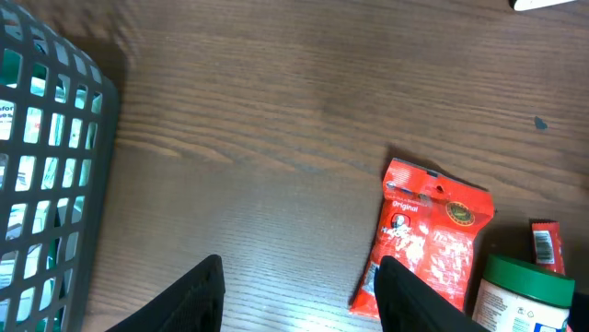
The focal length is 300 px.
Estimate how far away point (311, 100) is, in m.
0.33
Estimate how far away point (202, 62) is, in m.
0.34
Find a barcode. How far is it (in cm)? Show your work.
Pixel: (545, 252)
Opposite edges: (541, 230), (546, 262)
Span in the image = sqrt((546 - 541)^2 + (262 - 230)^2) = 32 px
Real span ≈ 3.2 cm
Depth = focal length * real span / span in the image = 300 * 3.2 / 32 = 30.0 cm
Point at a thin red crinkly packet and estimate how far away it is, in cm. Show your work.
Pixel: (436, 212)
Opposite edges: (376, 236), (472, 262)
Span in the image = sqrt((472 - 376)^2 + (262 - 236)^2) = 99 px
Real span ≈ 9.2 cm
Depth = focal length * real span / span in the image = 300 * 9.2 / 99 = 27.9 cm
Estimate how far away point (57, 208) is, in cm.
27.5
